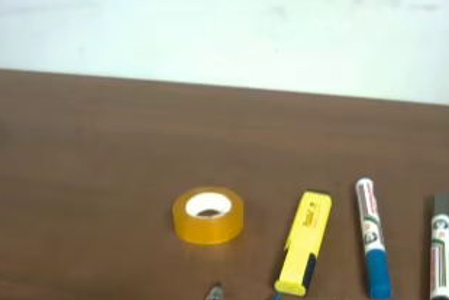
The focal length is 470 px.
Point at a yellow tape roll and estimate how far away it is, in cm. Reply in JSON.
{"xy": [209, 205], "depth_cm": 38.3}
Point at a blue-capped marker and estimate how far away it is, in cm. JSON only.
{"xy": [372, 236], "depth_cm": 35.4}
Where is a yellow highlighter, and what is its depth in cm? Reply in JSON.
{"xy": [309, 229], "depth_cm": 36.2}
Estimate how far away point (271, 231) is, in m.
0.381
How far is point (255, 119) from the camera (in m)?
0.543
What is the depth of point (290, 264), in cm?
33.1
